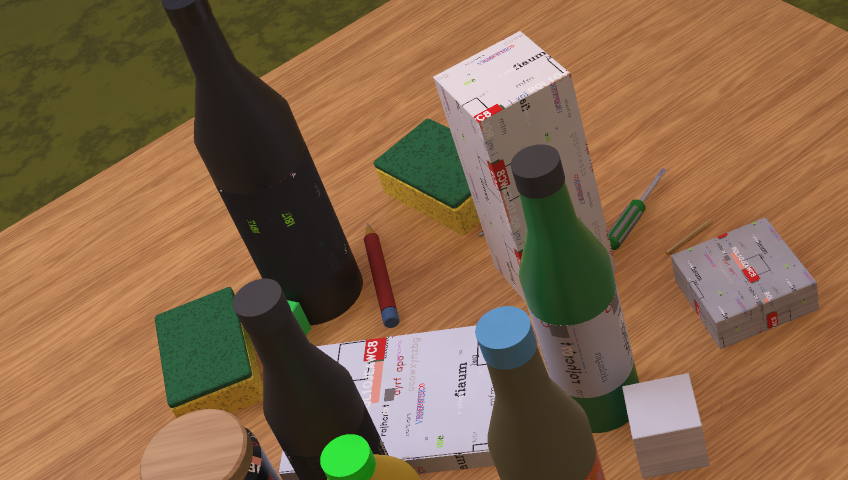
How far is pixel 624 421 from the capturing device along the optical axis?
898mm

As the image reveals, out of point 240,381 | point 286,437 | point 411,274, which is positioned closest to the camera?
point 286,437

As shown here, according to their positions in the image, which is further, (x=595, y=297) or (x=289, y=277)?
(x=289, y=277)

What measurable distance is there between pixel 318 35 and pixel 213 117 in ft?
5.329

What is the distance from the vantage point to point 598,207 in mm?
959

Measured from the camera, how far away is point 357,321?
3.422ft

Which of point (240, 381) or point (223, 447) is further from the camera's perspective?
point (240, 381)

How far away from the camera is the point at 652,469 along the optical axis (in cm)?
85.7

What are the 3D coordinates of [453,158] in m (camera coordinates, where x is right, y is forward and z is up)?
(0.025, 1.097, 0.070)

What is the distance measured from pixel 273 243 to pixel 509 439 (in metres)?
0.337

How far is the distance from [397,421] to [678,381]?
8.16 inches

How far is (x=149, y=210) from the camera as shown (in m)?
1.224

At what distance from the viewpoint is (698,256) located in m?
0.953

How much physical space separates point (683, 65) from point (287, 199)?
0.415 metres

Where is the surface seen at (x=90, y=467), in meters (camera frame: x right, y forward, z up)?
(-0.262, 1.006, -0.179)

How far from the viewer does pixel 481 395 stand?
92.9 centimetres

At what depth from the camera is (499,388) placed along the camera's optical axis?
2.284 feet

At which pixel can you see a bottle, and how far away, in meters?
(300, 382), 0.774 meters
